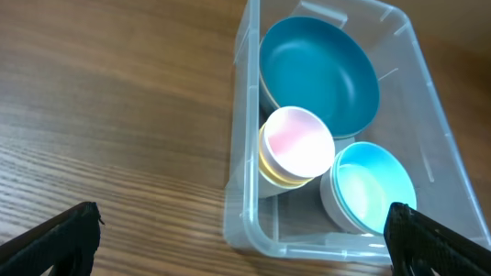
the container at [279, 226] or the blue bowl at [318, 77] nearest fingertips	container
